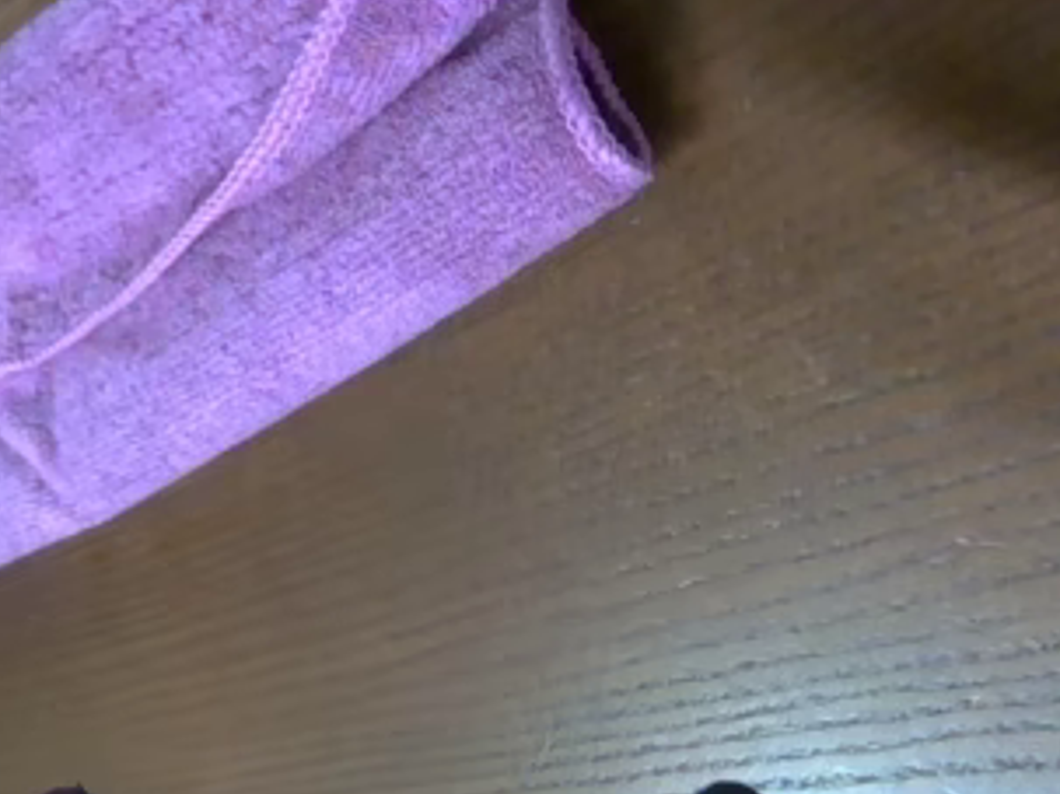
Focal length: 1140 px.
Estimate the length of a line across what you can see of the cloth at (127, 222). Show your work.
Physical size ≈ 9.9 cm
Opposite edges: (12, 40), (257, 427)
Apparent size = √((257 - 12)² + (427 - 40)²) = 458 px
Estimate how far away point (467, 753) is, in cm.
22.8
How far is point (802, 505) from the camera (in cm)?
18.4
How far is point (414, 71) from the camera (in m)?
0.198
